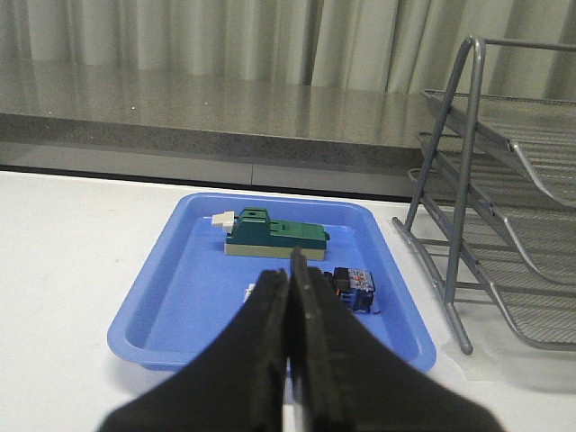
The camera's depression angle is 25 deg.
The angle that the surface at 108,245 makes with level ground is 0 deg.
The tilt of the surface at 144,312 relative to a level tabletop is 63 deg.
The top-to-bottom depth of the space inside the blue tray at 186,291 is 3.0 cm.
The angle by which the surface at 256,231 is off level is 87 deg.
